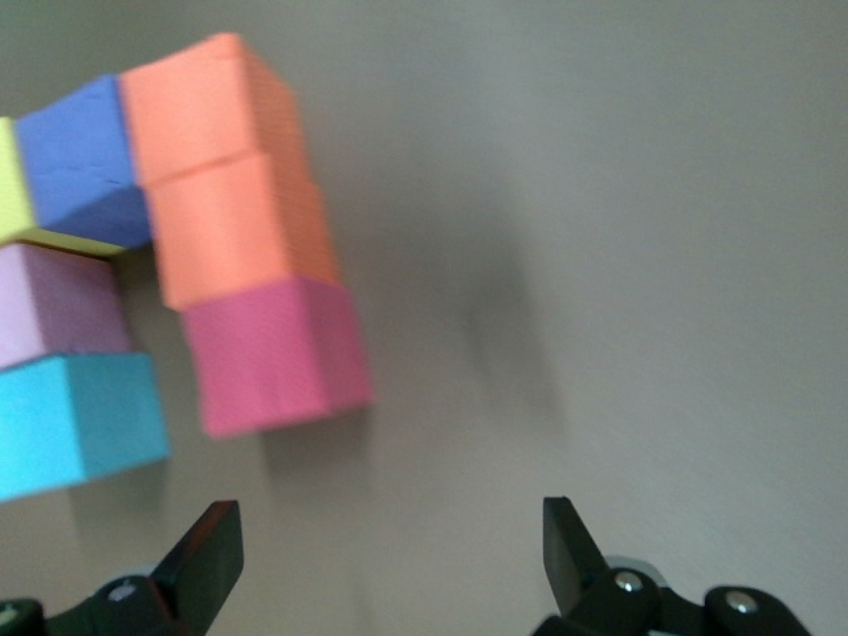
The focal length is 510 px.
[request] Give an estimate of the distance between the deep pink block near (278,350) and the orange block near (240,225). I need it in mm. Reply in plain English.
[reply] Measured point to point, the deep pink block near (278,350) and the orange block near (240,225) are 59mm apart.
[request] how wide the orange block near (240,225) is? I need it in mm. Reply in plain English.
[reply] The real-world width of the orange block near (240,225) is close to 58mm.
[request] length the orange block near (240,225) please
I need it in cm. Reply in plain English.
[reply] The estimate for the length of the orange block near (240,225) is 8.5cm.
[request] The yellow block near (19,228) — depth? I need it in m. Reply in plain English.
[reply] The depth of the yellow block near (19,228) is 0.254m.
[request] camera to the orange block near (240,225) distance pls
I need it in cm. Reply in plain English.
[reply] Measured from the camera, the orange block near (240,225) is 22.7cm away.
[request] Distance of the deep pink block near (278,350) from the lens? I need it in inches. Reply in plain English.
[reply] From where the picture was taken, the deep pink block near (278,350) is about 8.6in away.
